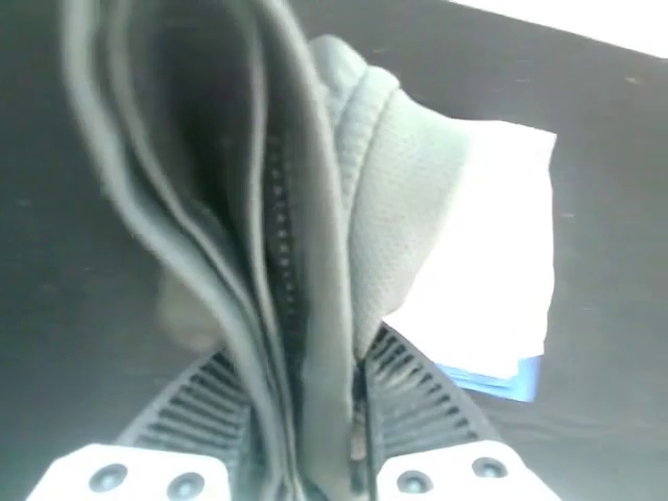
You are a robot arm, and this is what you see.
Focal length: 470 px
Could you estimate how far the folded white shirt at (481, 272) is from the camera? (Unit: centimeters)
~31.5cm.
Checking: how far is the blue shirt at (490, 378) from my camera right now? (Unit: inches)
~12.0in.
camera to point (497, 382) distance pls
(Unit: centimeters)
~30.6cm.
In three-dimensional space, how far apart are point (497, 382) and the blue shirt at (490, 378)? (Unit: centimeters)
~0.6cm.
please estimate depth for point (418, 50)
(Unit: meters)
~0.344m.
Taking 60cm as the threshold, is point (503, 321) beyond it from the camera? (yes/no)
No.
